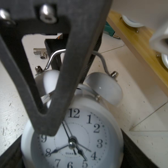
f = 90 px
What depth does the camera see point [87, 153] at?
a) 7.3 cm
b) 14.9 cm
a)
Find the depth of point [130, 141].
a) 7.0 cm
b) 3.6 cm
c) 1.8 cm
a)
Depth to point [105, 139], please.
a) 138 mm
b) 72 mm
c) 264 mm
b)
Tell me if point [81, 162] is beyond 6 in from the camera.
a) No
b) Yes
a)
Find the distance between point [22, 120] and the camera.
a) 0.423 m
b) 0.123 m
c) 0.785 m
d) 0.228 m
d)
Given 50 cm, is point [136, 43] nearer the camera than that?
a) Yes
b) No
a)
